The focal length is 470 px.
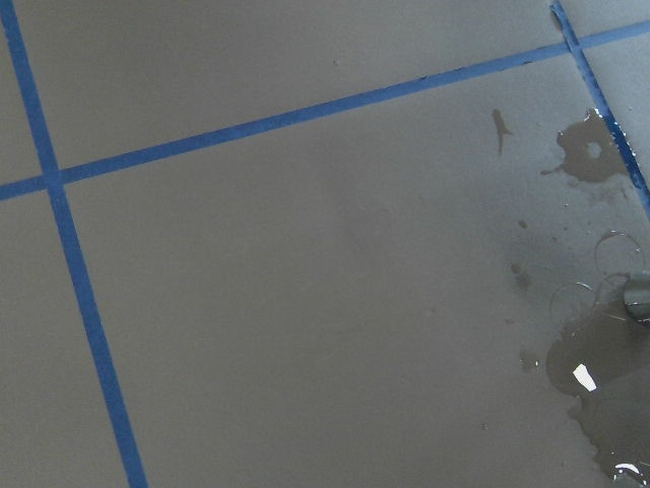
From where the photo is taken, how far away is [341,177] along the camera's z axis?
329 mm

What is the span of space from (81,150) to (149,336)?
128 mm

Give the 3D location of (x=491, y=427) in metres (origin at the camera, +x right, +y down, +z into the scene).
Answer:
(0.109, 0.119, 0.311)

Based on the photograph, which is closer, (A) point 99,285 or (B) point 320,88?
(A) point 99,285

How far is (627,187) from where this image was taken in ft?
1.180

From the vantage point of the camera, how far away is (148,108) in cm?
31.8

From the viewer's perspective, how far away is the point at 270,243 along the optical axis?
12.32 inches

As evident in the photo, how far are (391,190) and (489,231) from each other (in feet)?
0.249

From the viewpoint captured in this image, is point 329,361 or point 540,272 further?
point 540,272

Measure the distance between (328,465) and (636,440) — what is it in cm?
21.5

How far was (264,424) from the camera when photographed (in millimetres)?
292

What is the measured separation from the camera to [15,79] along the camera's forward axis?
30.9 cm

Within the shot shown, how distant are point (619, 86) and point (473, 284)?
208mm

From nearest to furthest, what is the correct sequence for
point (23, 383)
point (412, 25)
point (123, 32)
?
1. point (23, 383)
2. point (123, 32)
3. point (412, 25)

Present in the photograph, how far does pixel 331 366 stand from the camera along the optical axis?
0.998 feet

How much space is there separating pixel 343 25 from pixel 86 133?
0.197m

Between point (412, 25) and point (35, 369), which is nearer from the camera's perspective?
point (35, 369)

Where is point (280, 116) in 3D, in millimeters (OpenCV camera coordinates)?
(-31, -91, 331)

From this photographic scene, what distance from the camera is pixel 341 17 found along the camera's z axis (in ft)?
1.156

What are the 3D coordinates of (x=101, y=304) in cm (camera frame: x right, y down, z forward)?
(-13.8, 3.6, 29.1)

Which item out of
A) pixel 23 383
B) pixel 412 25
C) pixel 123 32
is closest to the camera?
pixel 23 383

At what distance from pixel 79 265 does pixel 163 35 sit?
6.63 inches

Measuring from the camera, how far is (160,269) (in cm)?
30.0
